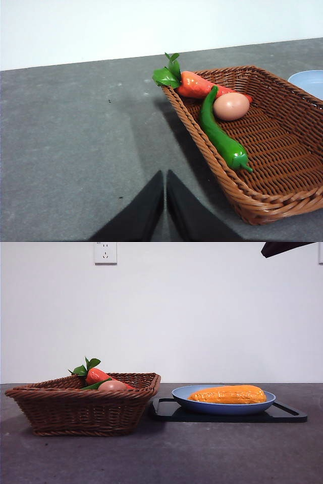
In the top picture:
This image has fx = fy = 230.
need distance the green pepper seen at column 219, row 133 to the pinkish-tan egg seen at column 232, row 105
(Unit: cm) 7.8 centimetres
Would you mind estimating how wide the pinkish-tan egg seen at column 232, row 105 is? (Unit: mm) 57 millimetres
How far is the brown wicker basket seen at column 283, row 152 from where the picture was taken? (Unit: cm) 31.1 centimetres
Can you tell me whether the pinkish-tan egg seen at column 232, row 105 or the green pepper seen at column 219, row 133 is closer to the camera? the green pepper
